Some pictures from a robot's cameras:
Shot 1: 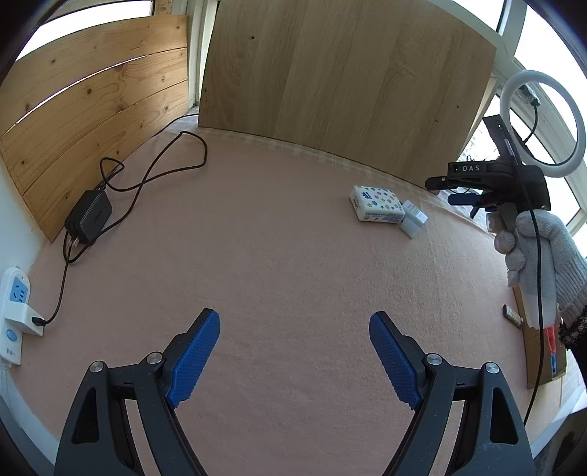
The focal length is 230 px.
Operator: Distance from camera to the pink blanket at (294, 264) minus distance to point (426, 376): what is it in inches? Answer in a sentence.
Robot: The gap is 7.4 inches.
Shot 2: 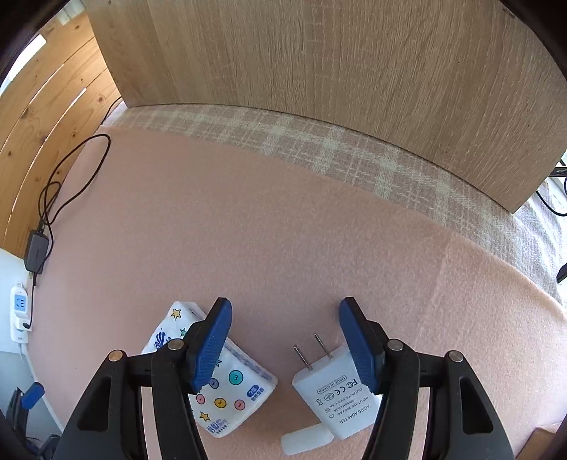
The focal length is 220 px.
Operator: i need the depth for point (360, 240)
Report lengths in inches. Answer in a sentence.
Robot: That's 5.2 inches.
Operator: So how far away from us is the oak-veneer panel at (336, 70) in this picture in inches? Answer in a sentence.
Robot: It's roughly 4.7 inches from the lens.
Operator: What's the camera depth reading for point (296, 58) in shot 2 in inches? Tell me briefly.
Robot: 4.8 inches or so.
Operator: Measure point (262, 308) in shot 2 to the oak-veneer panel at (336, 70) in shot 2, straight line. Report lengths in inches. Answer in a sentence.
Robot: They're about 6.9 inches apart.
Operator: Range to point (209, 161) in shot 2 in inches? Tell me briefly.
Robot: Somewhere near 6.7 inches.
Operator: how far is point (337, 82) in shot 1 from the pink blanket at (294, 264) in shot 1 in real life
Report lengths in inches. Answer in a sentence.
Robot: I'd say 13.2 inches.
